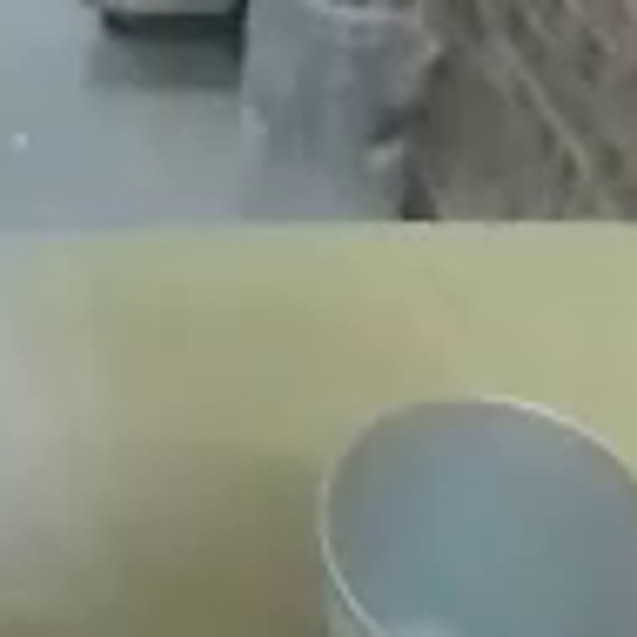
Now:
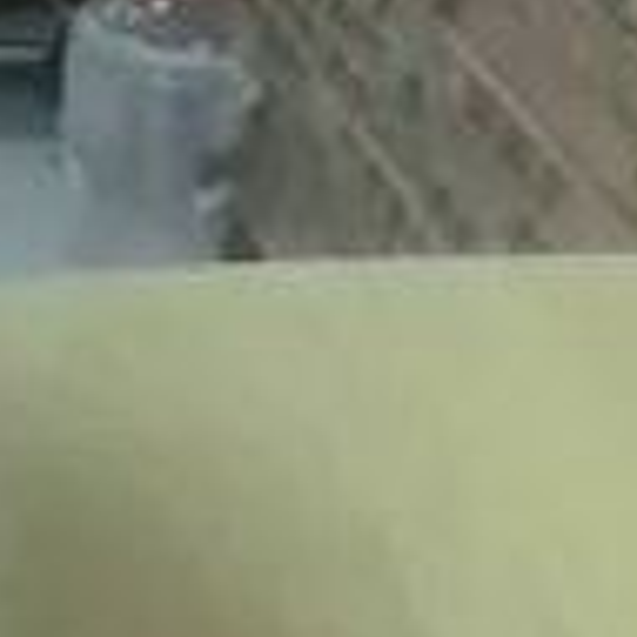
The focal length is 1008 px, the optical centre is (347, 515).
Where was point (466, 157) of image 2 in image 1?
out of view
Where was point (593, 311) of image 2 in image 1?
out of view
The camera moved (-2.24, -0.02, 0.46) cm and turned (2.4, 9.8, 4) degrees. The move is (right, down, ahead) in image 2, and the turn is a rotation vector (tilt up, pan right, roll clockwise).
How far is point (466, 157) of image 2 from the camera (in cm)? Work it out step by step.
In image 1: out of view, so can't triangulate
Estimated depth ≈ 93.7 cm
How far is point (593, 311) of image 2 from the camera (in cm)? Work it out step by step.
In image 1: out of view, so can't triangulate
Estimated depth ≈ 42.4 cm
